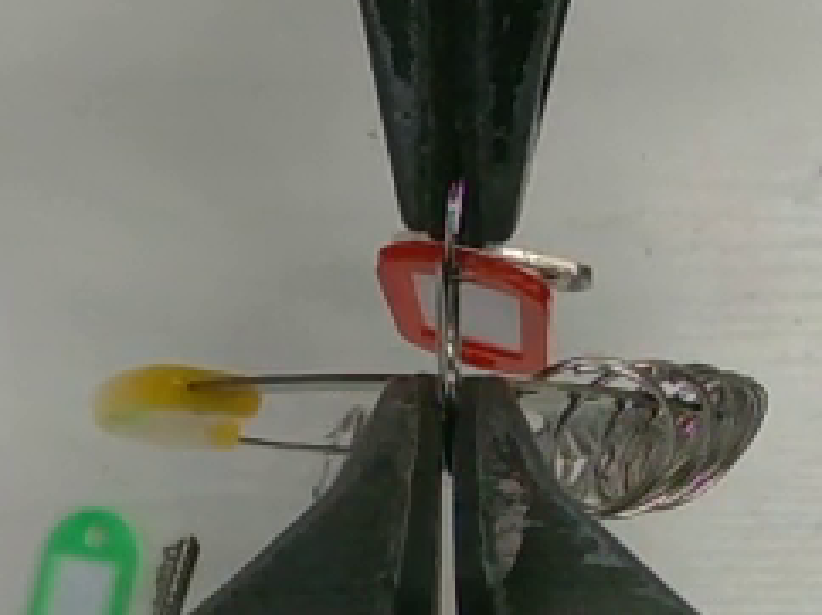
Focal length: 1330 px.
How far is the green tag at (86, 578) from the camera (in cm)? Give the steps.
Real span: about 2.2 cm
Endpoints: (40, 569), (133, 589)
Apparent span = sqrt((133 - 40)^2 + (589 - 569)^2) = 95 px
Distance from the camera = focal length * real span / apparent span = 1330 * 2.2 / 95 = 30.8 cm
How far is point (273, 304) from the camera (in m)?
0.31
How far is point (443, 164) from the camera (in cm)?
13.6
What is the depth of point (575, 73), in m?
0.32
